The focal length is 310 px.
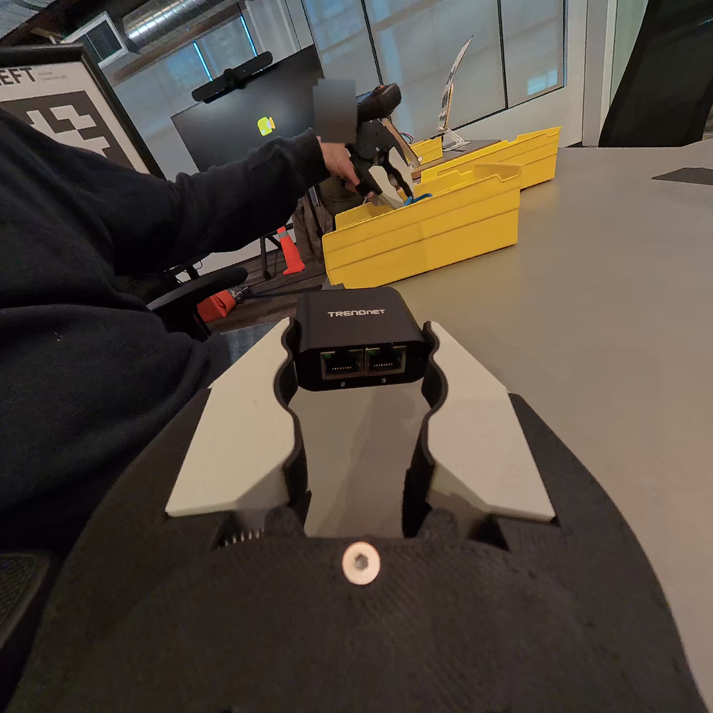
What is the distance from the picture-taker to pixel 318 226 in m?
2.343

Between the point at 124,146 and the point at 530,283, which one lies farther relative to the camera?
the point at 124,146

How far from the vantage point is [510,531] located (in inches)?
2.29

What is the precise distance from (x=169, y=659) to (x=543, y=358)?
0.272m

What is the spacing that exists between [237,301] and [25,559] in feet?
11.707

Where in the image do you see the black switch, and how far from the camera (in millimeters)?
[356, 323], 126 millimeters

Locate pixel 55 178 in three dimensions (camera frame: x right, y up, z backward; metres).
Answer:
(-0.312, 0.186, -0.321)

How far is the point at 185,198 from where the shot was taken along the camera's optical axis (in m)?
0.425

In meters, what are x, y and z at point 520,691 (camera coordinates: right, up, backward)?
(0.020, -0.041, -0.038)

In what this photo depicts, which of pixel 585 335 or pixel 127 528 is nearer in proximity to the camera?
pixel 127 528

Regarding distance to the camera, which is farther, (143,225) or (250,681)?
(143,225)

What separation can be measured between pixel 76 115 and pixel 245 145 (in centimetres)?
339.6

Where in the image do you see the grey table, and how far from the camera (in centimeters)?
(588, 303), 28.3 centimeters

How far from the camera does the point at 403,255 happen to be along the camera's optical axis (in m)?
0.459

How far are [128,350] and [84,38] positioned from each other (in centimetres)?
543.9

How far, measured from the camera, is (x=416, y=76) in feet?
13.053

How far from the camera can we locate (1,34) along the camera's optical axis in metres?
2.647

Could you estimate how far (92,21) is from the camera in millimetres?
3240

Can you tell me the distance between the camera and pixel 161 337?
0.341m
